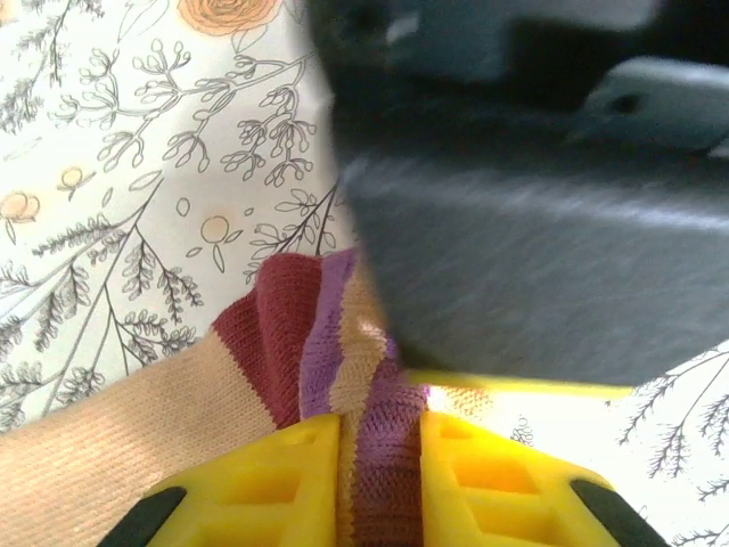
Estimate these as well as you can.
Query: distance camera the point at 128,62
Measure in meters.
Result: The z-distance from the camera to the point at 128,62 is 0.161 m.
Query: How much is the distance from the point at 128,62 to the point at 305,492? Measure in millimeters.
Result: The vector from the point at 128,62 to the point at 305,492 has a length of 166 mm.
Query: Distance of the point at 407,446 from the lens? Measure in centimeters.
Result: The depth of the point at 407,446 is 7.6 cm.
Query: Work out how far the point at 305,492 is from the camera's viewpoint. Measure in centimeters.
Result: From the viewpoint of this photo, the point at 305,492 is 6.3 cm away.
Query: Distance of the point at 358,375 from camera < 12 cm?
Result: Yes
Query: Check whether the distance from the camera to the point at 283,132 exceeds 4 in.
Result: Yes
